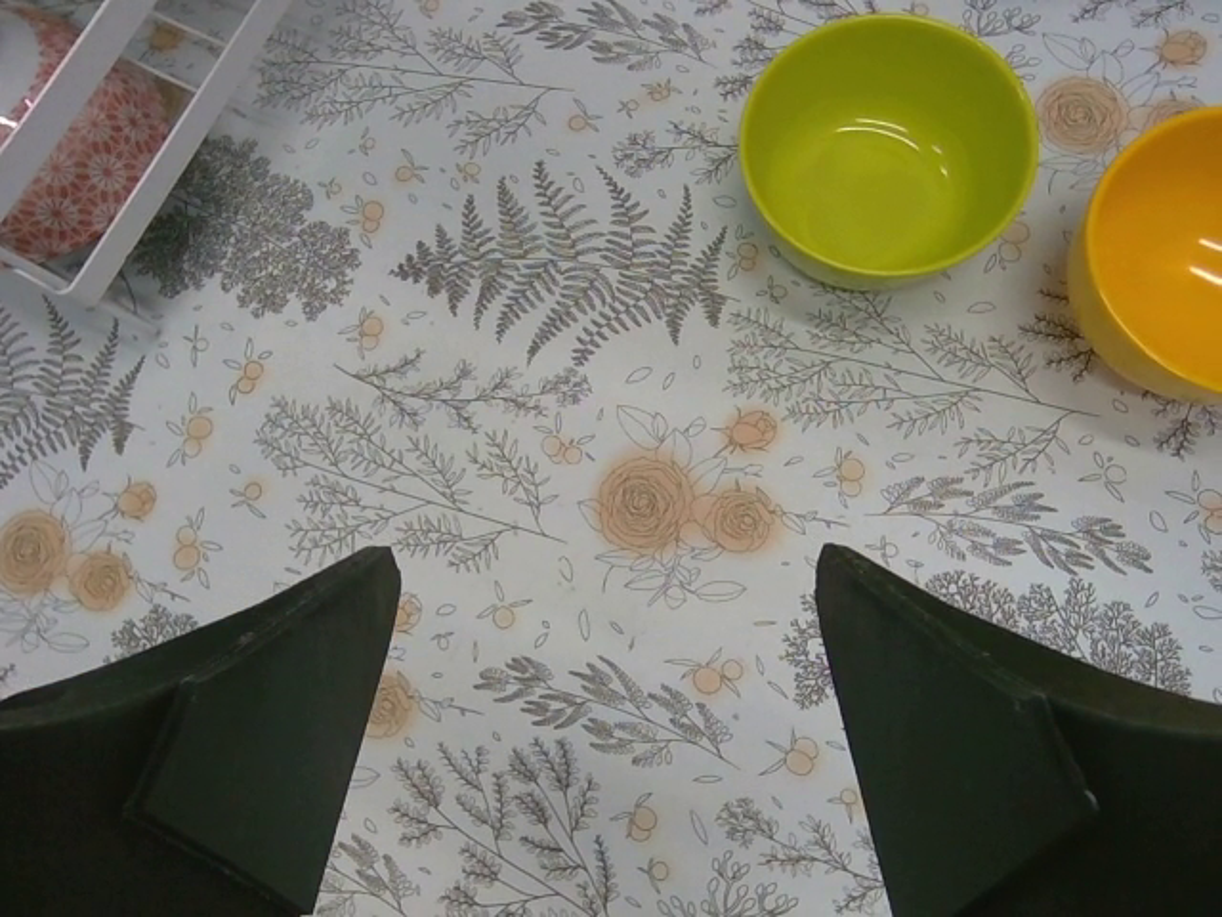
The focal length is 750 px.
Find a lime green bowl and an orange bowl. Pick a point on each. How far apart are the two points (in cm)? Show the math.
Lime green bowl: pixel (888, 138), depth: about 33.0 cm
Orange bowl: pixel (1148, 247), depth: about 30.7 cm
Gap in the image plane: about 11.3 cm
Depth gap = 33.0 - 30.7 = 2.3 cm
Straight-line distance = sqrt(gap in the image plane^2 + depth gap^2) = sqrt(11.3^2 + 2.3^2) = 11.5 cm
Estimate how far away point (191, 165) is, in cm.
38.0
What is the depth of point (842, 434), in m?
0.32
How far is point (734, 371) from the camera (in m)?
0.33
